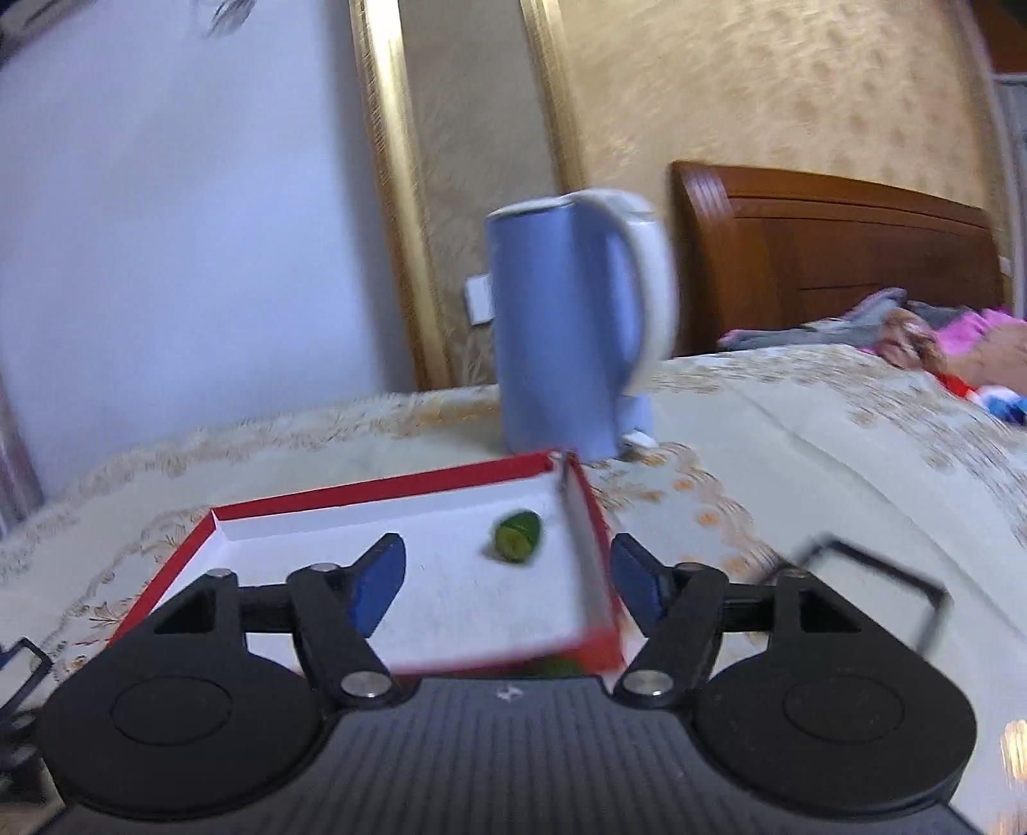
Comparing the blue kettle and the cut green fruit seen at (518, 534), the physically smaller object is the cut green fruit.
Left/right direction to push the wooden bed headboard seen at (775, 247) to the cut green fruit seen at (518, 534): left.
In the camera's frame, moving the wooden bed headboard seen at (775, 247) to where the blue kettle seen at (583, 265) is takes 57.2 cm left, 29.5 cm down and 57.9 cm back.
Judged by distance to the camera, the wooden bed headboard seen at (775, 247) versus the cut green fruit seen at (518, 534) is farther.
